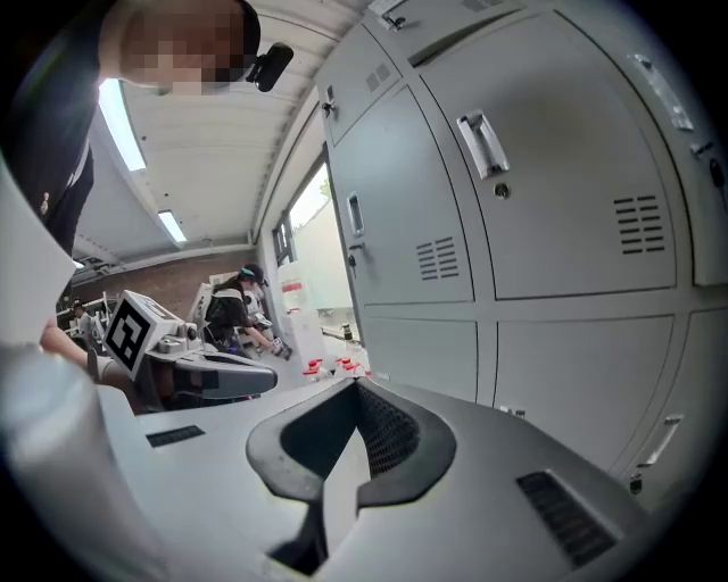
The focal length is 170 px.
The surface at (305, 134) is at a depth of 1.247 m.
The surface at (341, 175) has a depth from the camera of 0.395 m.
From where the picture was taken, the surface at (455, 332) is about 0.256 m away.
